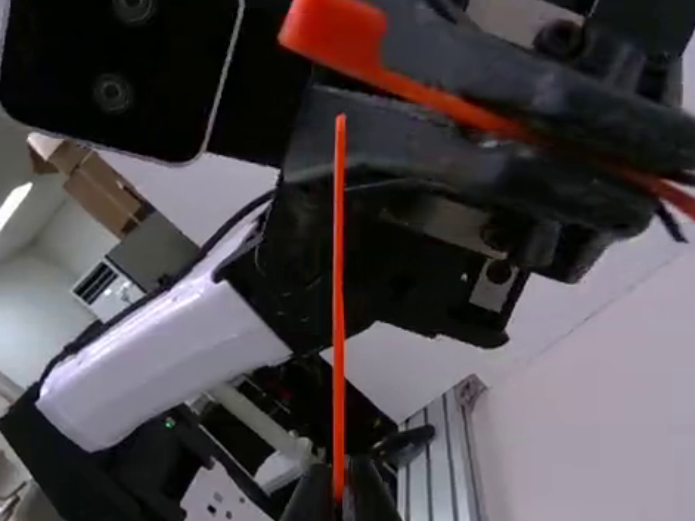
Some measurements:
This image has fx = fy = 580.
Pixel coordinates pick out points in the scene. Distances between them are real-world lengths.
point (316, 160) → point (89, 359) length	0.26m
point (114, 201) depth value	2.79m
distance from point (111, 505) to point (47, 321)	5.32m
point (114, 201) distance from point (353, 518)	2.96m
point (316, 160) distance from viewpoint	0.11m
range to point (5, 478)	2.21m
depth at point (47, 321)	5.03m
